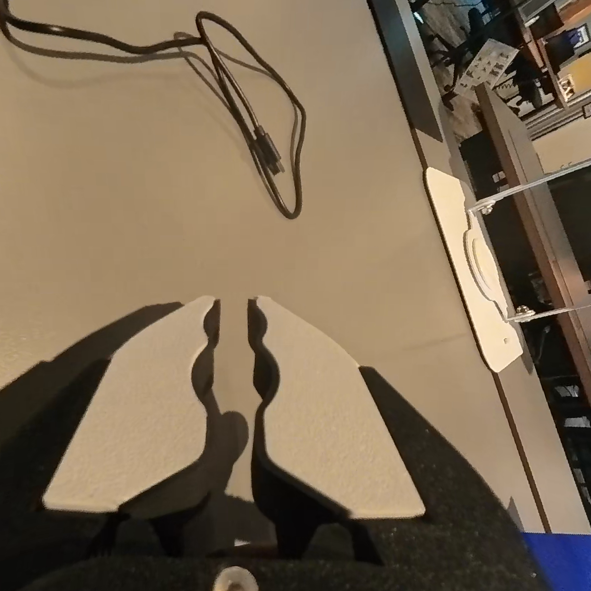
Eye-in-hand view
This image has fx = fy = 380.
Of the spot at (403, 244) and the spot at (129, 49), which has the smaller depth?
spot at (129, 49)

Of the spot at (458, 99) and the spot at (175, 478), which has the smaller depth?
spot at (175, 478)

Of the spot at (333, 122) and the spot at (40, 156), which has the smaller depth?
spot at (40, 156)

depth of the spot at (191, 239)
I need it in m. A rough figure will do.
0.17

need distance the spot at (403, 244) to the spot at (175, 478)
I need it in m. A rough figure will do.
0.31

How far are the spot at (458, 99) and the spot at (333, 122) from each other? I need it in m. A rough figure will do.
5.34

